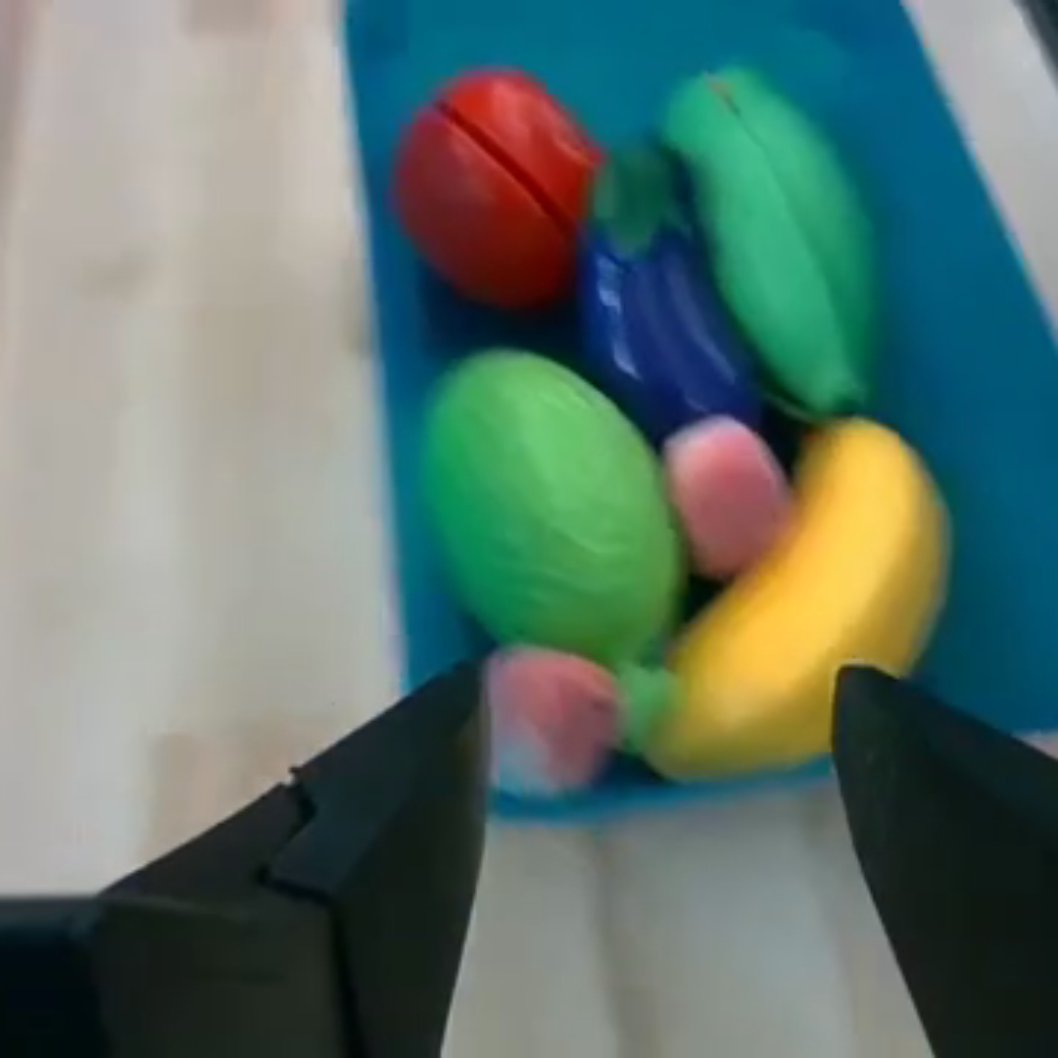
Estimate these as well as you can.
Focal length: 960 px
Need the purple eggplant's length. A rough figure will do. Don't use digits. Answer: Fifty-seven millimetres
Looking at the purple eggplant, how wide is it? A rough figure will do. Don't use digits. Answer: Thirty-one millimetres
Jaw opening for the glossy red round toy tomato? A rough figure will do. Don't use digits. Answer: Forty-four millimetres
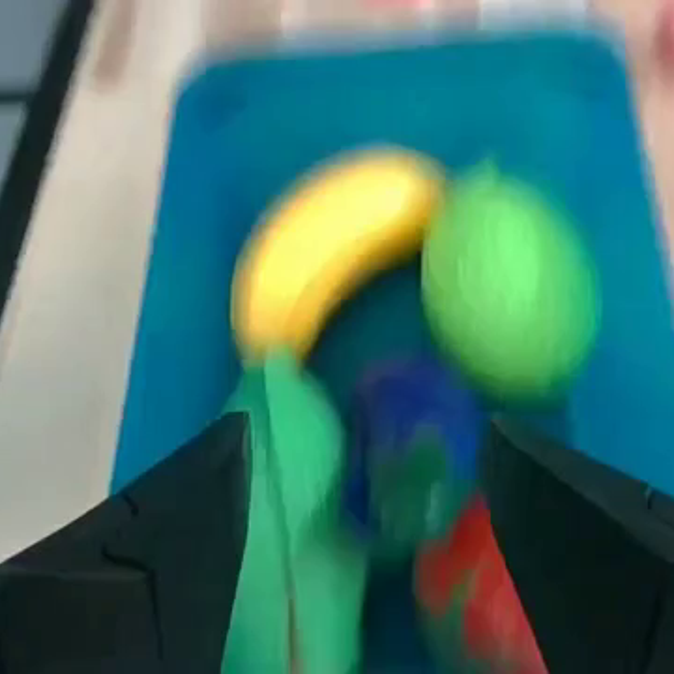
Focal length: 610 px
Need the yellow banana's length. A rough figure will do. Don't use digits. Answer: Eighty-seven millimetres
Looking at the yellow banana, how wide is it? A rough figure will do. Don't use digits. Answer: Thirty-seven millimetres
